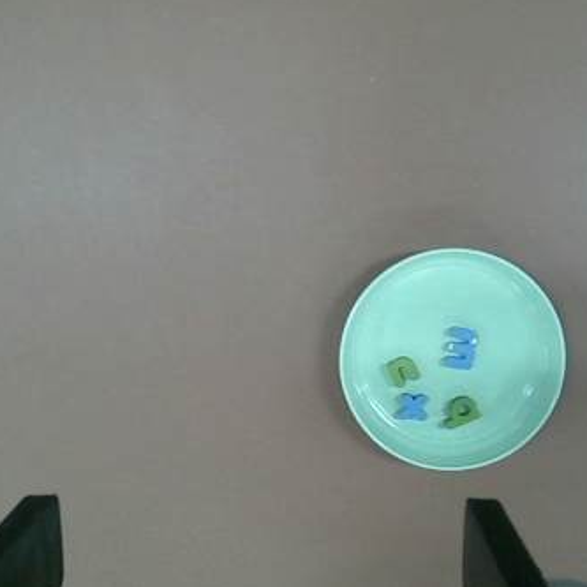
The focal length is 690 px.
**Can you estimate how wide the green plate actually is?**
Close to 20.0 cm.

